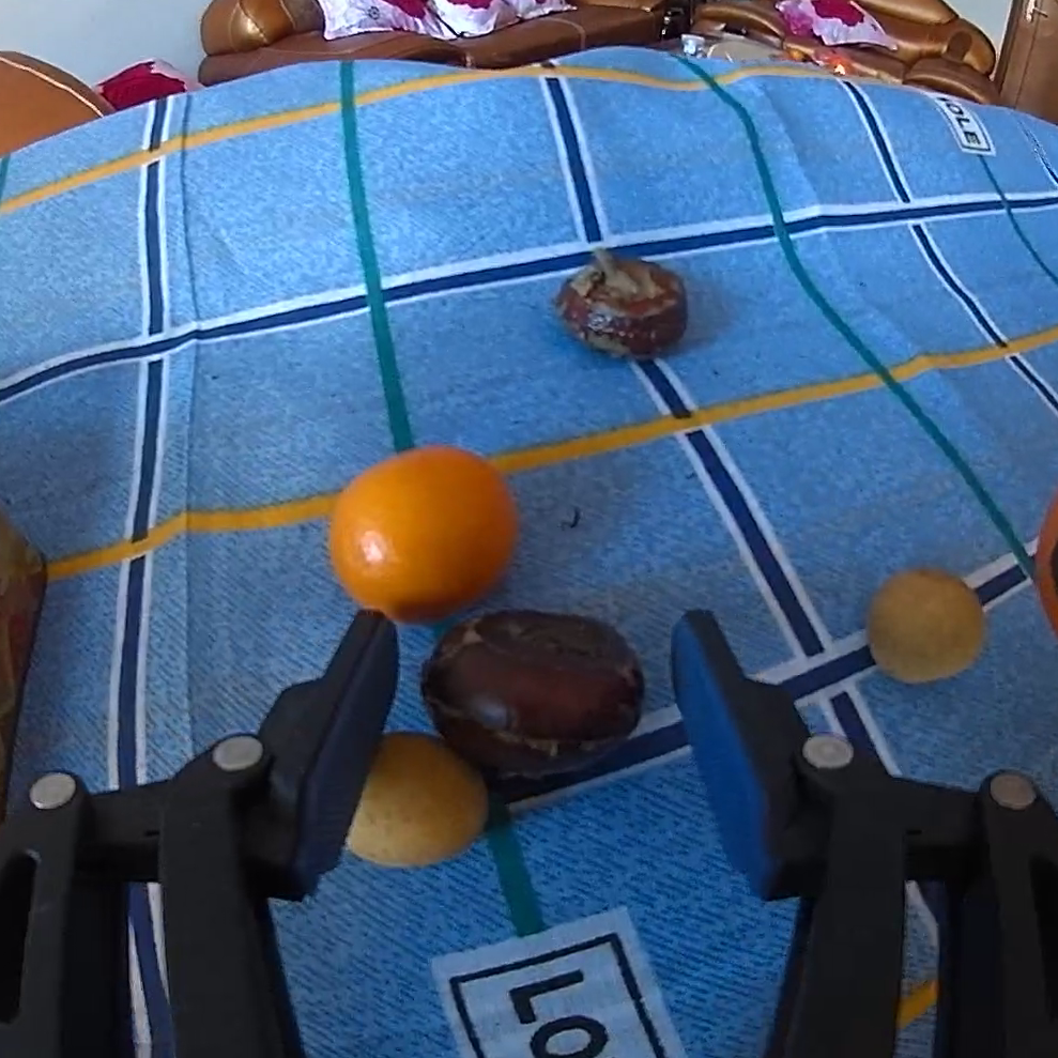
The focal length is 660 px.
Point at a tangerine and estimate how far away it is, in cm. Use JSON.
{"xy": [423, 530], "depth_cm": 12.4}
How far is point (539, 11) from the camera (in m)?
2.24
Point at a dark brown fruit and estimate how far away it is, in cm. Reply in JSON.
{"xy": [530, 693], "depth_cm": 10.0}
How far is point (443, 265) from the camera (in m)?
0.21
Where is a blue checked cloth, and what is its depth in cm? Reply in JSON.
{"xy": [203, 307], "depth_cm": 19.9}
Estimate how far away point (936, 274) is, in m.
0.23
